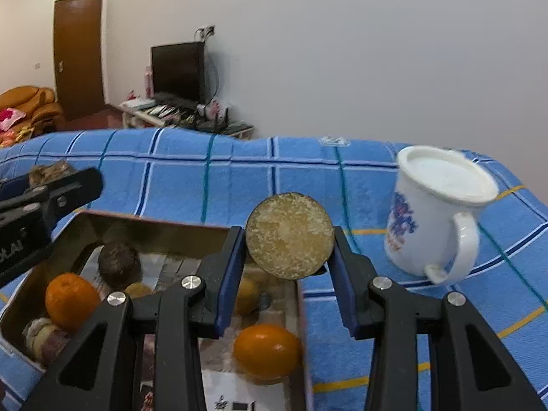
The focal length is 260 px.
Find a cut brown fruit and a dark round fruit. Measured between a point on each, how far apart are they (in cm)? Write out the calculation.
Cut brown fruit: at (290, 235), depth ~ 10.2 cm
Dark round fruit: at (118, 264), depth ~ 16.2 cm
Gap across the image ~ 14.2 cm
Depth gap = 16.2 - 10.2 = 6.0 cm
Distance = sqrt(gap across the image**2 + depth gap**2) = sqrt(14.2**2 + 6.0**2) = 15.4 cm
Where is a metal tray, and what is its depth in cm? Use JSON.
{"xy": [148, 227], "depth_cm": 18.9}
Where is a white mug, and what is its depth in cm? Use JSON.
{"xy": [440, 214], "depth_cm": 16.6}
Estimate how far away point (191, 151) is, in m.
0.295
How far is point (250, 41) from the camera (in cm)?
141.2
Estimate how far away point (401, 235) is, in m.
0.203
